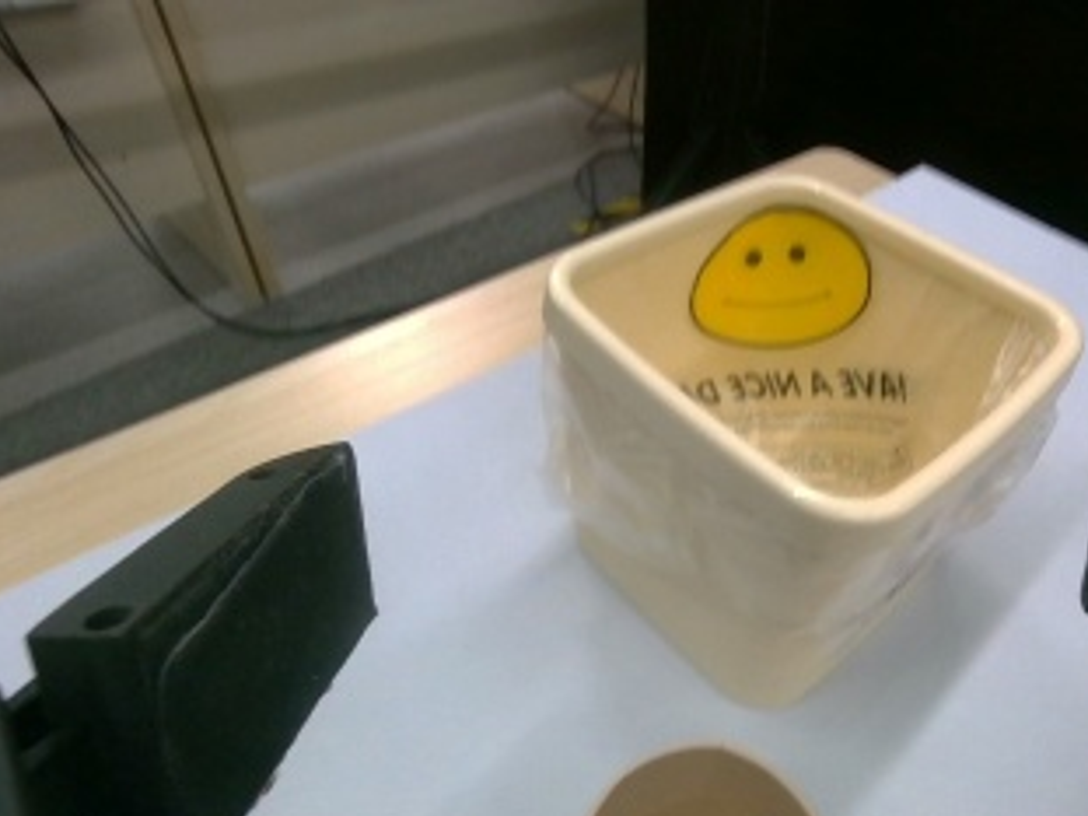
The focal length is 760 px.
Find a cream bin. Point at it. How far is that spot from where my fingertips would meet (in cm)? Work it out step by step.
Where the fingertips would meet: at (715, 471), depth: about 11.4 cm
Cream bin: at (802, 436), depth: about 39.4 cm
Forward = object depth - fingertip depth = 39.4 - 11.4 = 28.0 cm
Right of the fingertips: about 6.9 cm
Down from the fingertips: about 0.0 cm
Distance = sqrt(forward^2 + right^2 + down^2) = sqrt(28.0^2 + 6.9^2 + 0.0^2) = 28.8 cm
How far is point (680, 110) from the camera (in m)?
1.51
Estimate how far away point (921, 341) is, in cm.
34.3
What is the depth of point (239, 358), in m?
1.42
